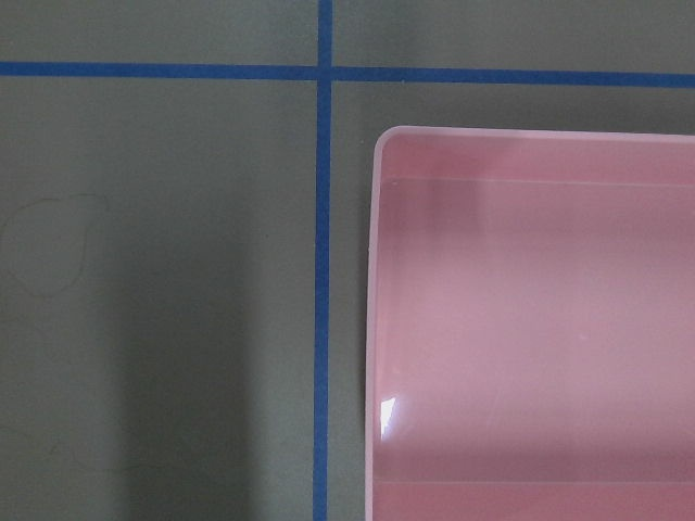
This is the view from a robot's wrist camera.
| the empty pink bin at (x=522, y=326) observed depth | 36.0 cm |
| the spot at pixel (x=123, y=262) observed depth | 35.7 cm |
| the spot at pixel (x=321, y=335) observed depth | 36.1 cm |
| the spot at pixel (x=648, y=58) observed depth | 36.6 cm |
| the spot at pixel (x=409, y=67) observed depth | 36.1 cm |
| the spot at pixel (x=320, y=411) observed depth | 36.2 cm |
